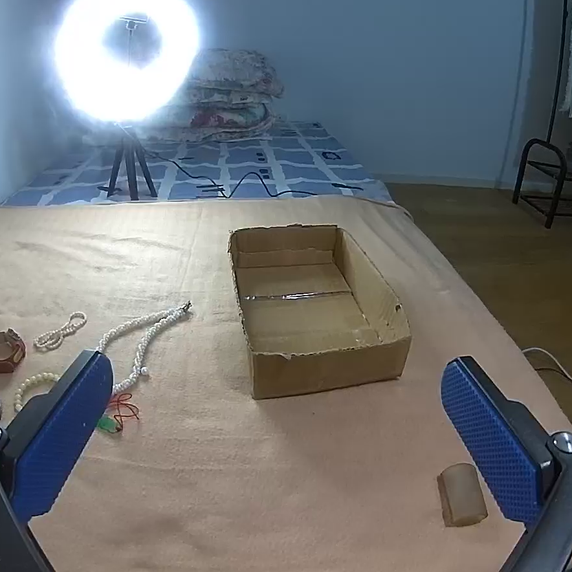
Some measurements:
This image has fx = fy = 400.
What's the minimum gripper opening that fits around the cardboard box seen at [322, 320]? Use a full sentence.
The width across the cardboard box seen at [322, 320] works out to 17.6 centimeters.
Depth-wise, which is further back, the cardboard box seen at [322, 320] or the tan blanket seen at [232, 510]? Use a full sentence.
Between the cardboard box seen at [322, 320] and the tan blanket, the object deeper in the scene is the cardboard box.
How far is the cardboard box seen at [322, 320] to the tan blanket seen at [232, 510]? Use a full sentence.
The cardboard box seen at [322, 320] and the tan blanket seen at [232, 510] are 25.1 centimeters apart.
